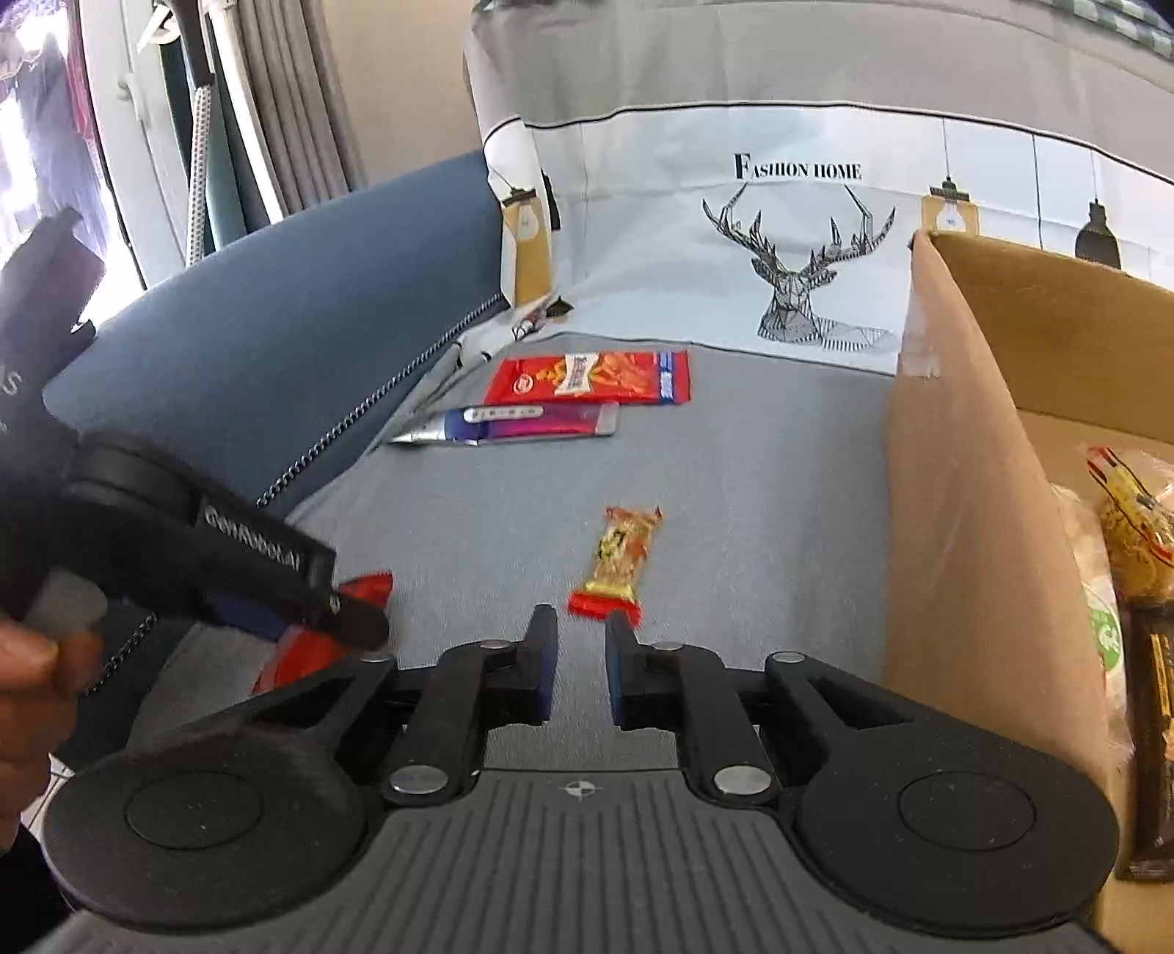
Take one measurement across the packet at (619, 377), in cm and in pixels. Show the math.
Actual size ≈ 14.1 cm
Endpoints: (493, 378), (689, 377)
Size in pixels = sqrt((689 - 493)^2 + (378 - 377)^2) = 196 px
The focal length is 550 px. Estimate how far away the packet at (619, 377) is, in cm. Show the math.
Depth = focal length * actual size / size in pixels = 550 * 14.1 / 196 = 39.6 cm
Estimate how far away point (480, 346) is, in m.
0.46
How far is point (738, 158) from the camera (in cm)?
44.7
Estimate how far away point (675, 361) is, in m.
0.39
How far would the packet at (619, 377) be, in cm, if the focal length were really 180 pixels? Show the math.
Depth = focal length * actual size / size in pixels = 180 * 14.1 / 196 = 12.9 cm
